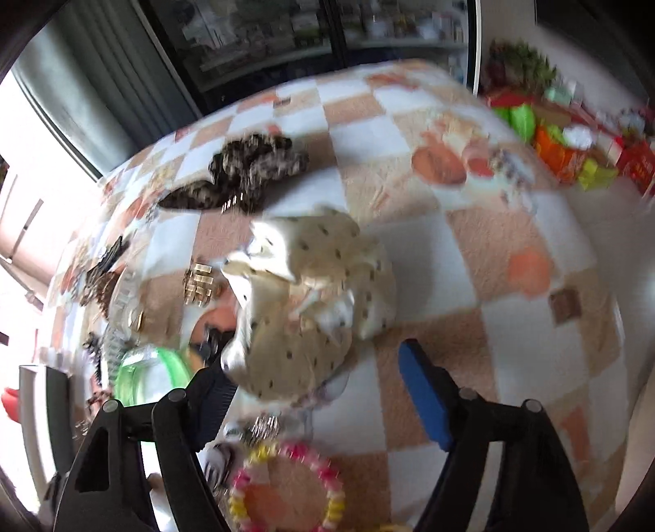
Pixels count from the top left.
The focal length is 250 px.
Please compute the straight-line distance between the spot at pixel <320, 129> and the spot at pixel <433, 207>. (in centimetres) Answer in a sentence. The straight-line distance between the spot at pixel <320, 129> and the spot at pixel <433, 207> is 14.4 cm.
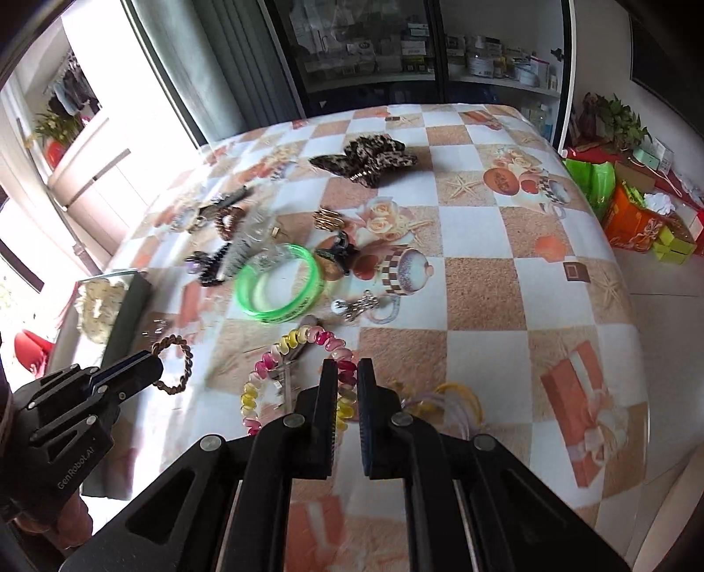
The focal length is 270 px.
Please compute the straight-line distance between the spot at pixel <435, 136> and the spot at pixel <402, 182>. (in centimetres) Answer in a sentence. The straight-line distance between the spot at pixel <435, 136> and the spot at pixel <402, 182> is 12.7 cm.
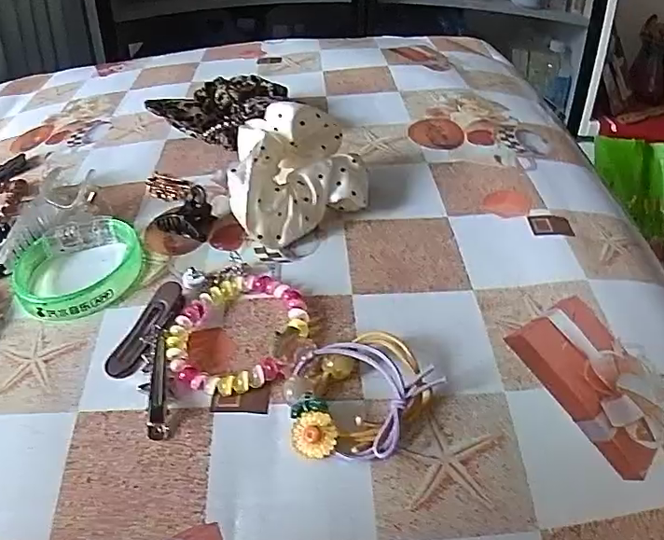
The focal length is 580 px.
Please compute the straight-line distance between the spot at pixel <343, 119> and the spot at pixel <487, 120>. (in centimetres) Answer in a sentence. The straight-line distance between the spot at pixel <343, 119> and the spot at pixel <487, 120> is 11.2 cm.
